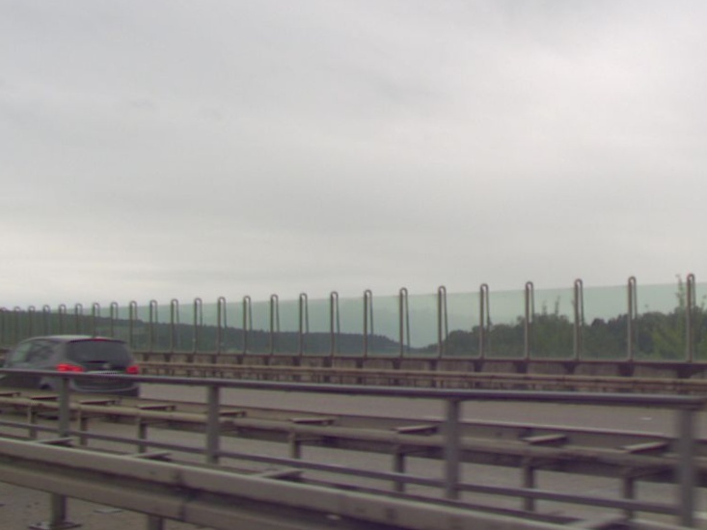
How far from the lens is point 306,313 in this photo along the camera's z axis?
4039 cm

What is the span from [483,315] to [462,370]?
79.0 inches

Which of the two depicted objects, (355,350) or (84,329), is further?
(84,329)

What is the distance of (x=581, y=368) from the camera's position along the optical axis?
29274 millimetres

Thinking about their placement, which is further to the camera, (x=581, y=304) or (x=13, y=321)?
(x=13, y=321)

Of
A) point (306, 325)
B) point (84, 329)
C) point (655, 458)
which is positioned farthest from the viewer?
point (84, 329)

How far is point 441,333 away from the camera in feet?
112

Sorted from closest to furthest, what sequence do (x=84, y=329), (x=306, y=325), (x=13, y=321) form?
(x=306, y=325) < (x=84, y=329) < (x=13, y=321)

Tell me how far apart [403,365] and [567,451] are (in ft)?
71.5

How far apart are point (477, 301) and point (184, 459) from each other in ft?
68.7

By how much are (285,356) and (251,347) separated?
8.73ft

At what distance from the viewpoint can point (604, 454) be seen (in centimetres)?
1330

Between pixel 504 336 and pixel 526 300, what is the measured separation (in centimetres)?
670

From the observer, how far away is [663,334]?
33507 mm

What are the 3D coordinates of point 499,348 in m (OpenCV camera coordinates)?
(5.86, 3.25, 37.87)

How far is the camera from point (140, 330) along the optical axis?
162 ft

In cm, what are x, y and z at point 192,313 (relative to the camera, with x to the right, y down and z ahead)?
(-734, 226, 4625)

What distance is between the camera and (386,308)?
36305 millimetres

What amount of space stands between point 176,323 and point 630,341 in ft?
85.3

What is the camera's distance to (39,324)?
191ft

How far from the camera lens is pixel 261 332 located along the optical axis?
41.9 m

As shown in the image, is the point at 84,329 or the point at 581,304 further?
the point at 84,329

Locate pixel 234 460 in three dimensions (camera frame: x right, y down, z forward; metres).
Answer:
(-1.51, 2.49, 12.76)
